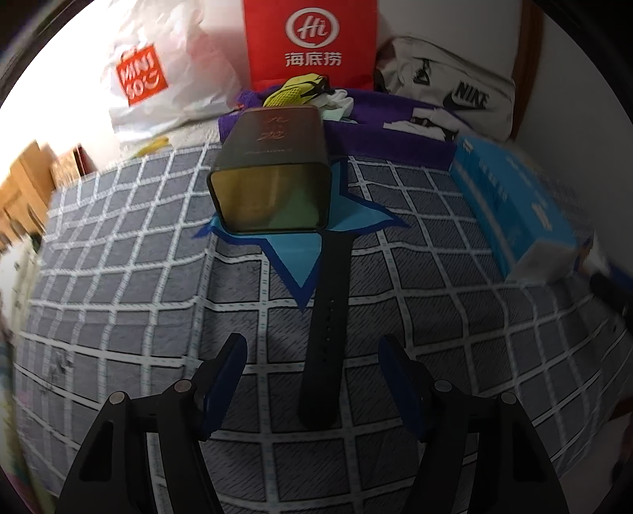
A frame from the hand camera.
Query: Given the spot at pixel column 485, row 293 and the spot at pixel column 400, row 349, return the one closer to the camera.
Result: the spot at pixel column 400, row 349
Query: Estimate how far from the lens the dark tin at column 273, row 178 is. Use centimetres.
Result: 14.1 cm
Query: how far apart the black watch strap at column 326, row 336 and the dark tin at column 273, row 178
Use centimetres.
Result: 10.0 cm
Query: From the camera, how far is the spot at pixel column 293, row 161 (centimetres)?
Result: 13.3 cm
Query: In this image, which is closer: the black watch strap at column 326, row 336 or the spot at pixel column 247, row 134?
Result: the black watch strap at column 326, row 336
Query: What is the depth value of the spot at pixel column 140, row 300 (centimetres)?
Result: 14.4 cm
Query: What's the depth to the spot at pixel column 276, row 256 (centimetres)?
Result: 17.1 cm
